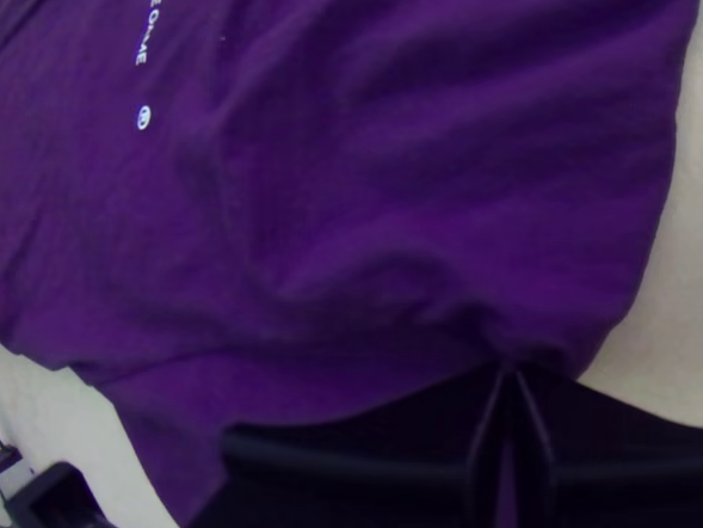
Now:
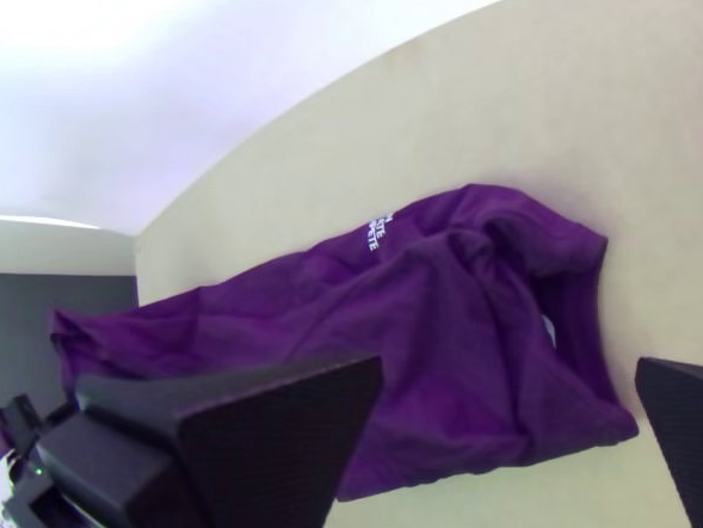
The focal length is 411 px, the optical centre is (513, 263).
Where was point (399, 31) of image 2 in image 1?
out of view
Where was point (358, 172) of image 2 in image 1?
out of view
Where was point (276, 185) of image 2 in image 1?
out of view
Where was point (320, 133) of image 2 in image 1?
out of view
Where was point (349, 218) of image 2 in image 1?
out of view
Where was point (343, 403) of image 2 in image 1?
on the gripper
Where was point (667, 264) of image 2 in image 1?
out of view
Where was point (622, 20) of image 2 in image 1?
out of view
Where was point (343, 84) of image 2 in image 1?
out of view
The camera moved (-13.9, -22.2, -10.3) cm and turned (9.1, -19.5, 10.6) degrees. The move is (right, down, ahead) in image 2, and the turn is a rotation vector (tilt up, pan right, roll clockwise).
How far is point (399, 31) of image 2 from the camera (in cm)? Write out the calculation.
In image 1: out of view, so can't triangulate
Depth by eye ≈ 42.3 cm
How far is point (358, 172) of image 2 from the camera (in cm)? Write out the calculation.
In image 1: out of view, so can't triangulate
Depth by eye ≈ 31.6 cm
